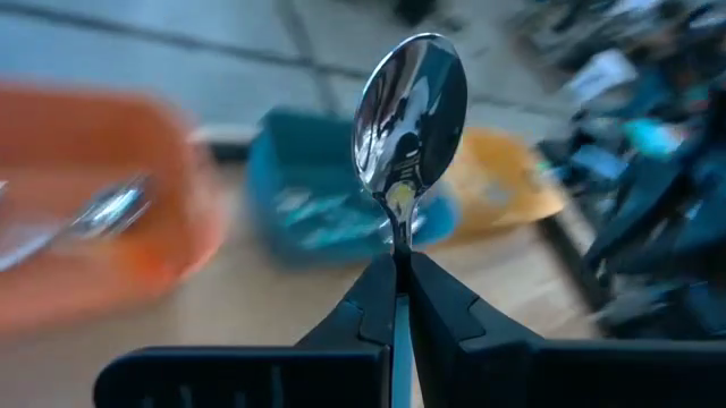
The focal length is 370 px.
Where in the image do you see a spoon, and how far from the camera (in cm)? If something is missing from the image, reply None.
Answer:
x=411, y=104, 10.6 centimeters
